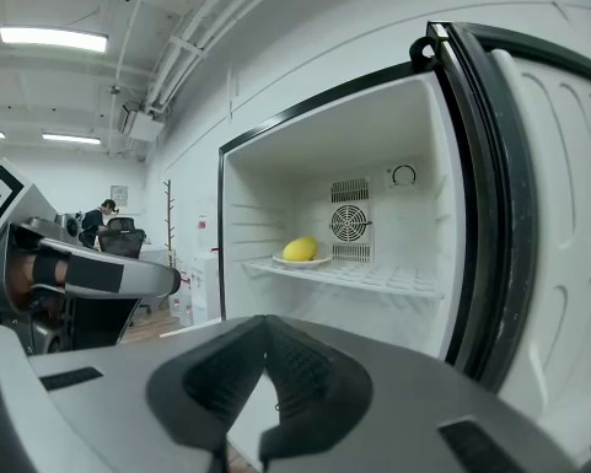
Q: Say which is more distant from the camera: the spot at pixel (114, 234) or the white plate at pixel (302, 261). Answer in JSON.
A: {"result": "spot at pixel (114, 234)"}
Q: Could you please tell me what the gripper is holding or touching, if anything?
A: The gripper does not appear to be holding anything.
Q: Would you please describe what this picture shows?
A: A gripper faces a small open fridge with a yellow, rounded item on a white plate on its shelf, in a white room where a person is visible in the background.
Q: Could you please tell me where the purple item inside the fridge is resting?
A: The item in the fridge is actually yellow rather than purple, and it is resting on a white plate on the shelf.
